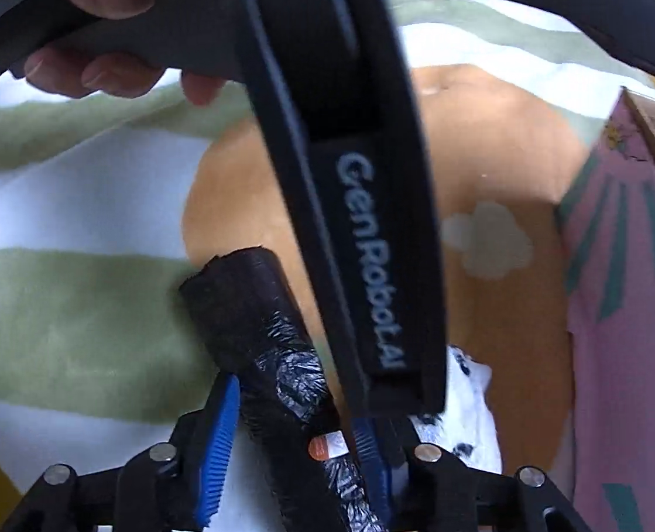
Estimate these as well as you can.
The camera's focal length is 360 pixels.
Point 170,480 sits 0.067 meters from the camera.
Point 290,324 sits 0.120 meters from the camera.
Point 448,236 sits 0.171 meters from the camera.
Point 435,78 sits 0.198 meters from the camera.
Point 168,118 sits 0.168 meters from the camera.
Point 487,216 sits 0.172 meters from the camera.
